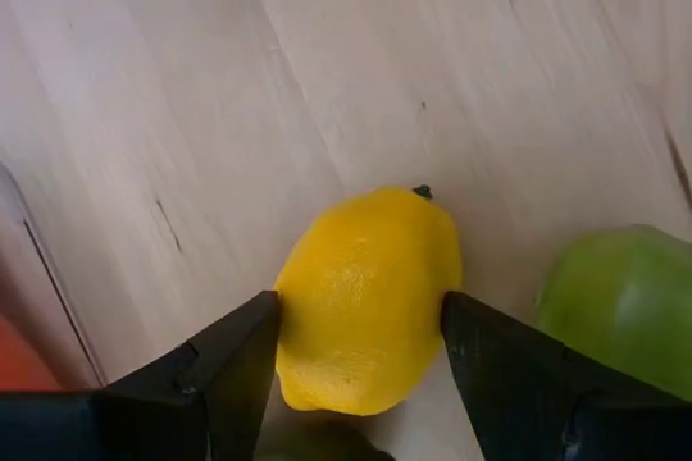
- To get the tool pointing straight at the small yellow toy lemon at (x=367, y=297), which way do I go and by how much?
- 0.1 cm left and 0.8 cm up
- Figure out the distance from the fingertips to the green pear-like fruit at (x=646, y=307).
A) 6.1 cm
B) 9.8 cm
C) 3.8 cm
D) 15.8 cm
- A
